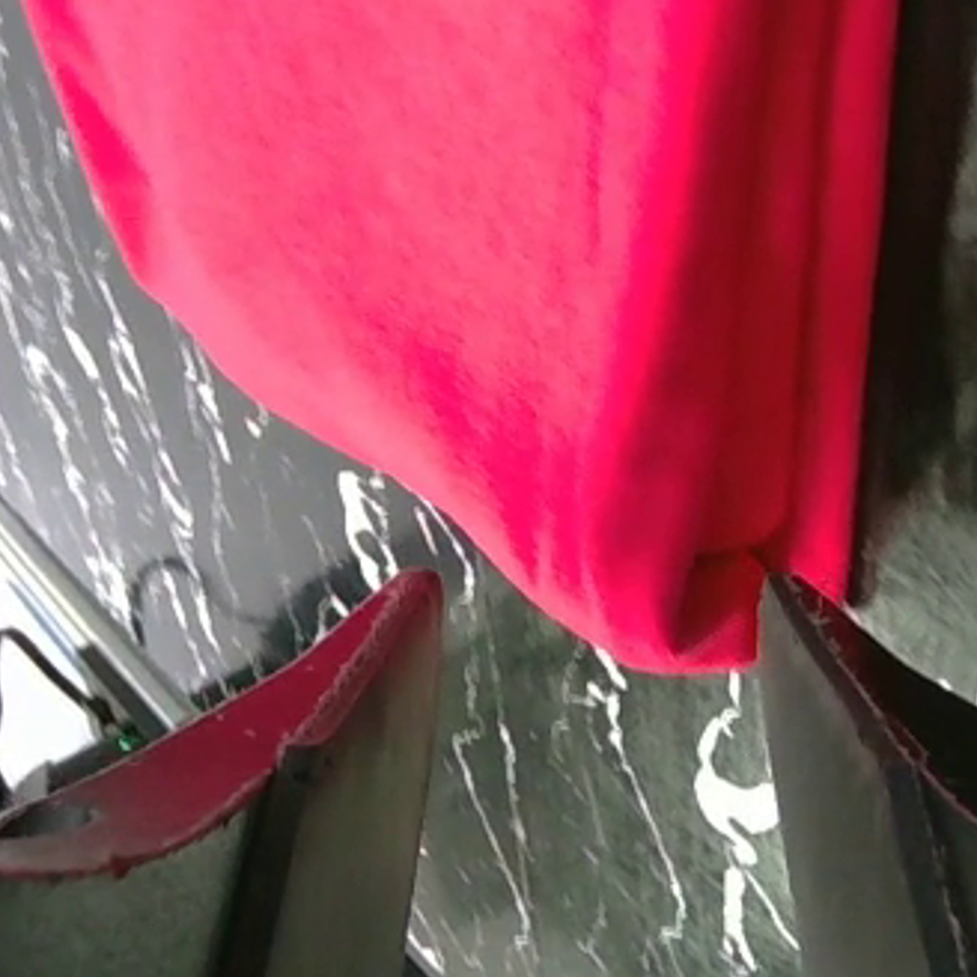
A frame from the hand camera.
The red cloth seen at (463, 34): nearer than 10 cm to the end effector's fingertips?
yes
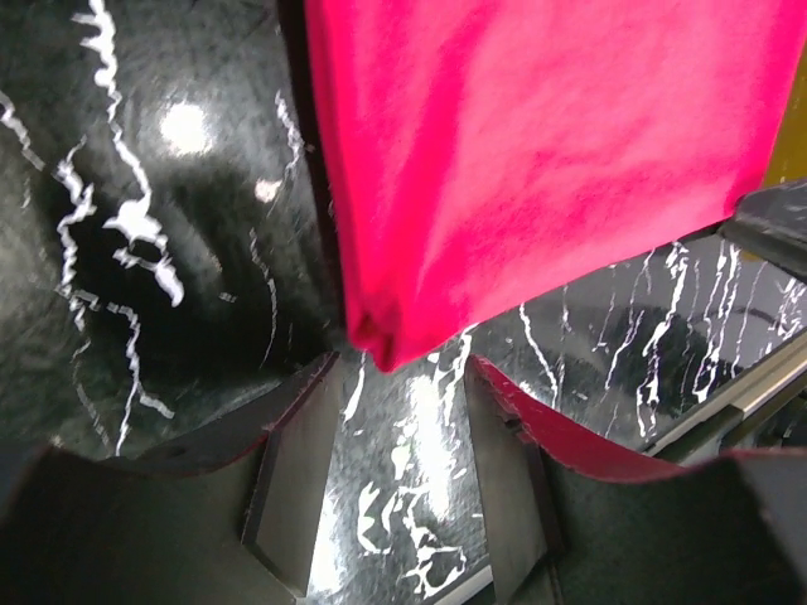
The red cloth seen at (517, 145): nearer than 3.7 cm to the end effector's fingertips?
no
